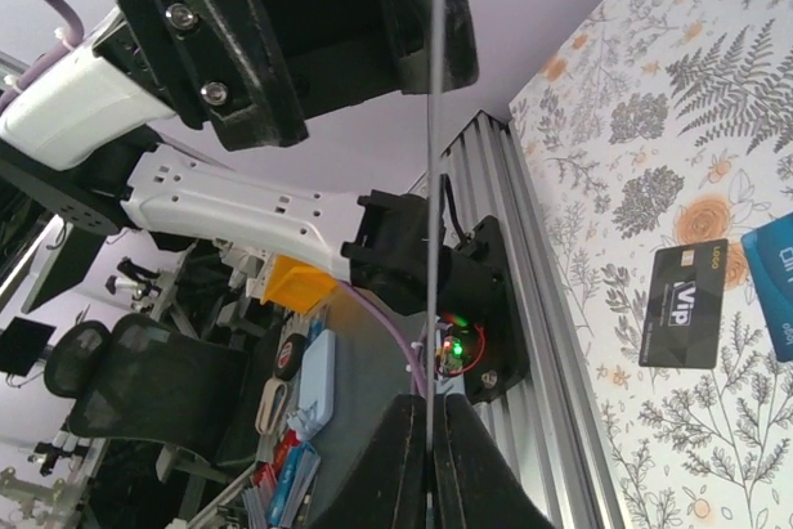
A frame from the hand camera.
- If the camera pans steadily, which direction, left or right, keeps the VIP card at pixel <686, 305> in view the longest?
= right
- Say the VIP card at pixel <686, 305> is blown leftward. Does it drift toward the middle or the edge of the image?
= the middle
